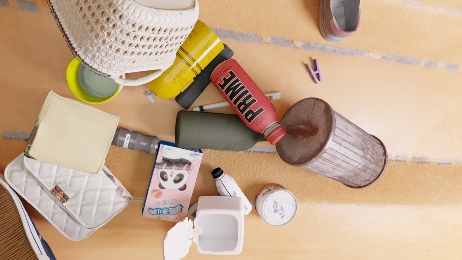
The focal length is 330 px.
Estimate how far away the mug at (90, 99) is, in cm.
56.2
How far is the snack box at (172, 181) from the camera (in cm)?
66.4
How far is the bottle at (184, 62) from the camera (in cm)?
60.6
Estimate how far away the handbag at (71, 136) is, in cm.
53.9
